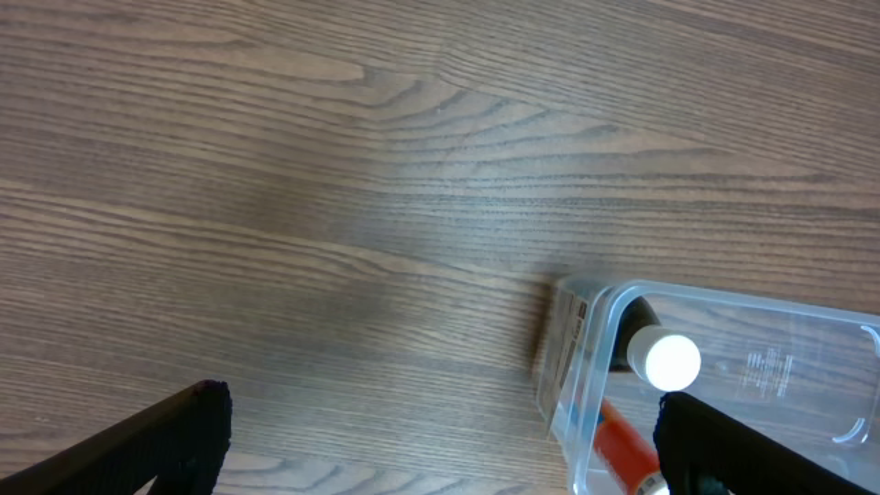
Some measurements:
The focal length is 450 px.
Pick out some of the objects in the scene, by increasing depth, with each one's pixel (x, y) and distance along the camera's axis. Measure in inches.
black bottle white cap: [667, 359]; 8.8 in
red bottle: [634, 464]; 9.0 in
clear plastic bin: [806, 378]; 14.4 in

